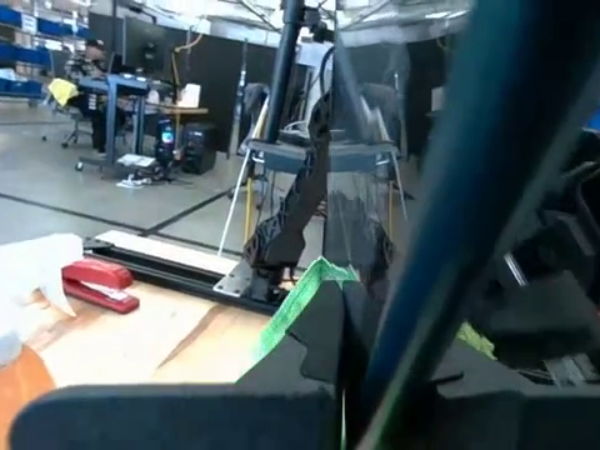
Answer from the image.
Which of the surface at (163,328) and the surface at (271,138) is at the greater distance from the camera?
the surface at (271,138)
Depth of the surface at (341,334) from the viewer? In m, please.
0.075 meters
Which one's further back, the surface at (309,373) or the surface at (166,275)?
the surface at (166,275)
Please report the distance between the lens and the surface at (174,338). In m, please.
0.638 meters
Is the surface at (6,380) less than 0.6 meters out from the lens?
yes
